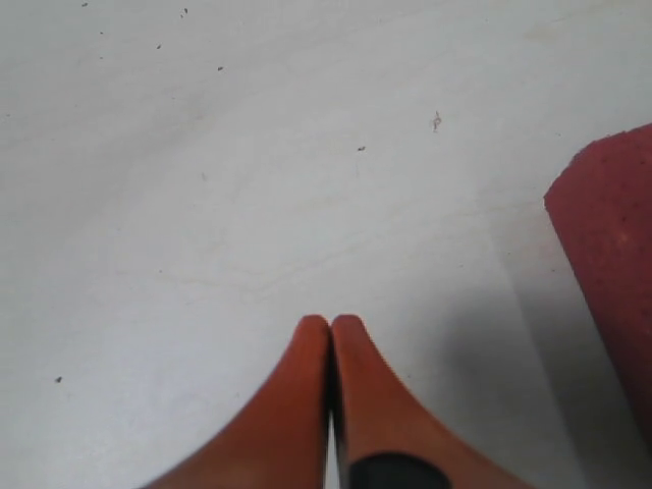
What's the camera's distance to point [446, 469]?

It's roughly 6.1 centimetres from the lens.

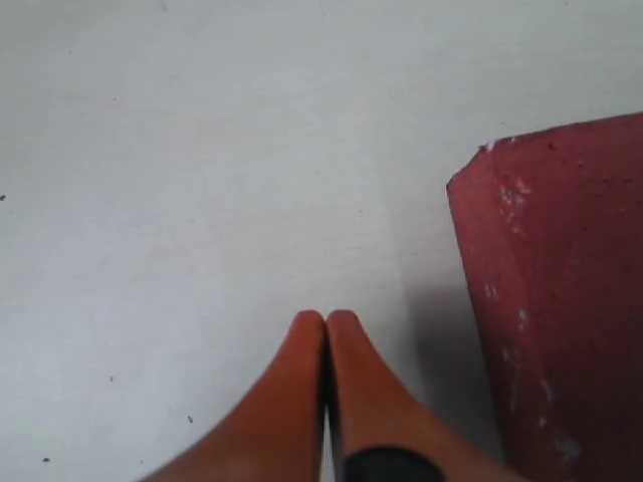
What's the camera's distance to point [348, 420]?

It's roughly 7.3 centimetres from the lens.

